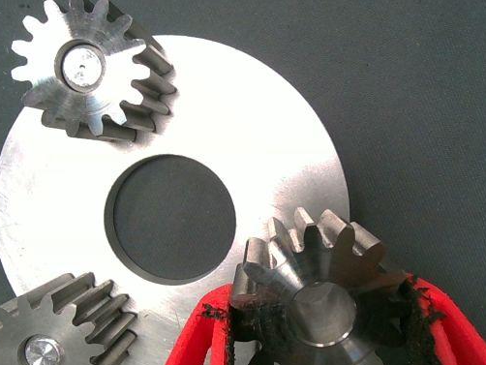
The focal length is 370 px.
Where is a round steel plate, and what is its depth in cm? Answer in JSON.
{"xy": [239, 120], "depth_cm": 13.9}
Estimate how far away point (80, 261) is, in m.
0.14
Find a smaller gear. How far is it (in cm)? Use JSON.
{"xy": [315, 288], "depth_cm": 8.7}
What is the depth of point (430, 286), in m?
0.08
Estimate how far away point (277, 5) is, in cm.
14.0
